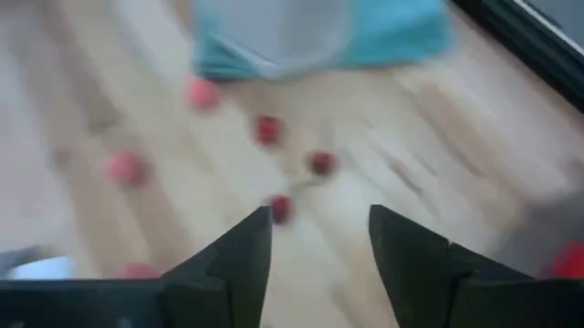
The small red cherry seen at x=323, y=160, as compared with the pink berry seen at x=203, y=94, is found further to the right in the image.
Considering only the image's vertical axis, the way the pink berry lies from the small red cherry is up.
